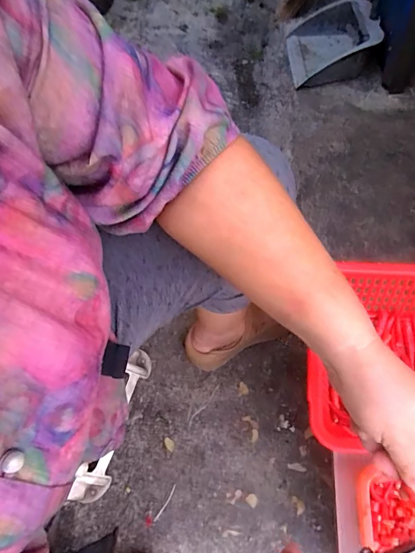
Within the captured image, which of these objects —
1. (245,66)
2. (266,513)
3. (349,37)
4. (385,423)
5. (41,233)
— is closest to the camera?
(41,233)

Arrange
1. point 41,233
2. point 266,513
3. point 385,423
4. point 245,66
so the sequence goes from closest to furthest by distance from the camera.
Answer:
point 41,233 < point 385,423 < point 266,513 < point 245,66

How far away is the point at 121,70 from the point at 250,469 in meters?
0.631

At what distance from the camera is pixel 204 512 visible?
2.051ft

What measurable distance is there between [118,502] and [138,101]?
25.89 inches

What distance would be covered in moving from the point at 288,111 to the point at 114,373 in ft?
3.050

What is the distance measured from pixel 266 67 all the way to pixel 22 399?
1240mm

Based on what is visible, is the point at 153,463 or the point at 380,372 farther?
the point at 153,463

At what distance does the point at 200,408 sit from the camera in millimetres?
699

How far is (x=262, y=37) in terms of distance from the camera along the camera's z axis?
1235mm

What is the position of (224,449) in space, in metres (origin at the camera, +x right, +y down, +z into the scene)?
(0.037, 0.306, 0.660)

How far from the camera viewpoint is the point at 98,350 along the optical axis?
9.60 inches

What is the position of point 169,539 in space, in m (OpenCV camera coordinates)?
(-0.054, 0.426, 0.620)

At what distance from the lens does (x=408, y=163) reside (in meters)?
0.885

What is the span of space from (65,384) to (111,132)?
0.473ft

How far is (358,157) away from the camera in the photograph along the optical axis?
90.4 centimetres

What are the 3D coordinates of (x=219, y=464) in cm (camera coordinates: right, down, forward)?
(2.8, 32.7, 65.2)

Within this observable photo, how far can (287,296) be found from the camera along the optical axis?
0.858 ft

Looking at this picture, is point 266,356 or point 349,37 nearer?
point 266,356

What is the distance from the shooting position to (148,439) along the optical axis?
2.259ft

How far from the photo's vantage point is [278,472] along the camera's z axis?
0.630 metres

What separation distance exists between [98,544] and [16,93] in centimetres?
42.5

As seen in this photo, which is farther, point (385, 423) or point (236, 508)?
point (236, 508)
